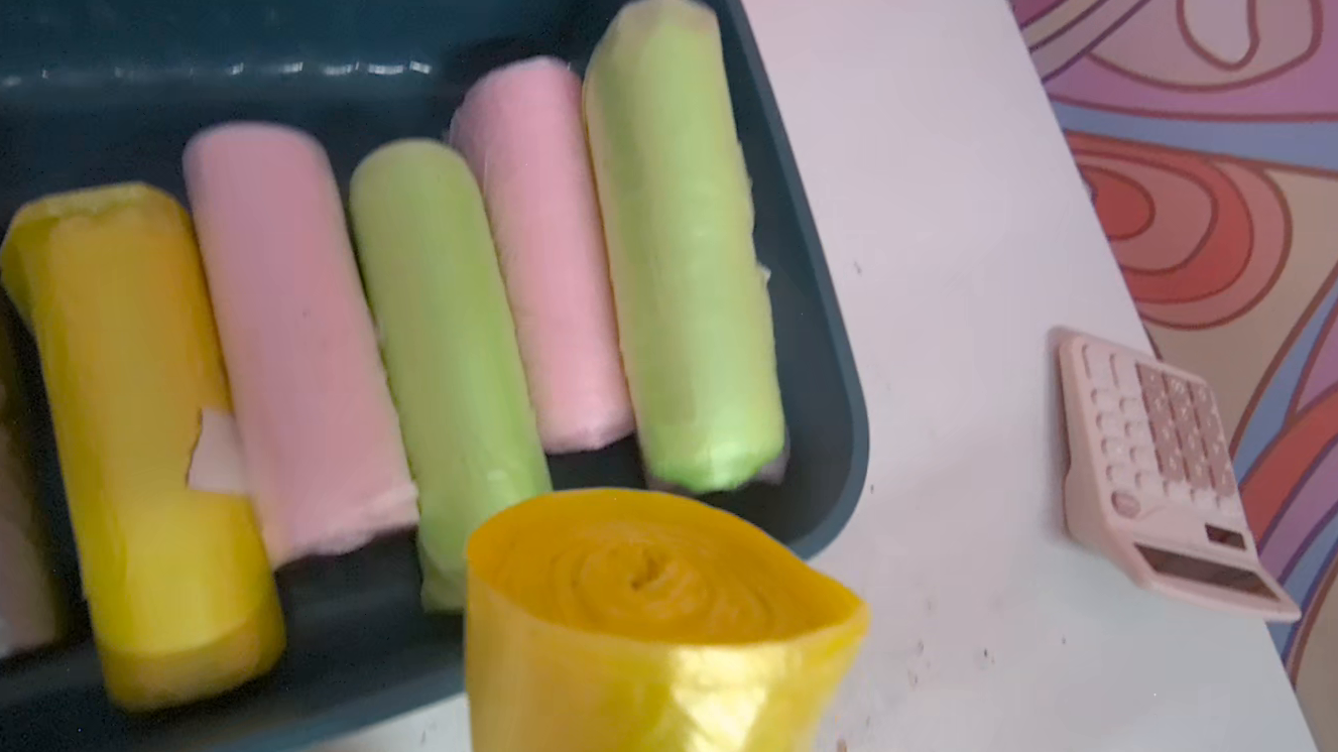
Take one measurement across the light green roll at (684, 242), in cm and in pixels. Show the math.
True size ~ 5.0 cm
Edges: (608, 254), (751, 232)
Apparent size = sqrt((751 - 608)**2 + (254 - 232)**2) = 145 px
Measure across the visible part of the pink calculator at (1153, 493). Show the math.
True size ~ 14.2 cm
Edges: (1091, 337), (1197, 602)
Apparent size = sqrt((1197 - 1091)**2 + (602 - 337)**2) = 285 px
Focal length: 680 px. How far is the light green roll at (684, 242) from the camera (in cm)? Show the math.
Distance = focal length * true size / apparent size = 680 * 5.0 / 145 = 23.4 cm
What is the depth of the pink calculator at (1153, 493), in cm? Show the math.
Distance = focal length * true size / apparent size = 680 * 14.2 / 285 = 33.9 cm
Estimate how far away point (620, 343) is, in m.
0.247
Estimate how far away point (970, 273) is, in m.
0.386
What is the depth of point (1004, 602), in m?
0.350
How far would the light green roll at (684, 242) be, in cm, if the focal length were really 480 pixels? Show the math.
Distance = focal length * true size / apparent size = 480 * 5.0 / 145 = 16.6 cm
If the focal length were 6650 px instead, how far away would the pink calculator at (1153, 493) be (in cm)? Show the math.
Distance = focal length * true size / apparent size = 6650 * 14.2 / 285 = 331.3 cm
